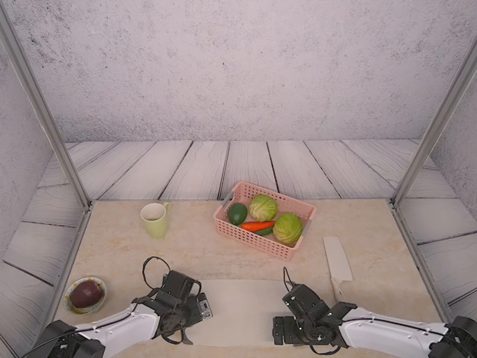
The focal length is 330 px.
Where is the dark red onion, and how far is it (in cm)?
(76, 294), 91.8 cm
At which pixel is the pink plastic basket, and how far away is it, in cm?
(241, 192), 121.6 cm
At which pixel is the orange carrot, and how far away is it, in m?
(250, 227), 1.116 m
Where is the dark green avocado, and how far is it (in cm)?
(236, 214), 114.9 cm
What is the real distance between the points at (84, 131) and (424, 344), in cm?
104.7
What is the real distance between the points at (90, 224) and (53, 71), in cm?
50.1
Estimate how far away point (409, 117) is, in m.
1.02
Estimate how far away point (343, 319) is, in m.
0.62
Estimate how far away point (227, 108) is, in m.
0.99
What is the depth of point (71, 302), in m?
0.92
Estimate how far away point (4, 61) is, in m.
0.83
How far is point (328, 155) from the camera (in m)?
1.12
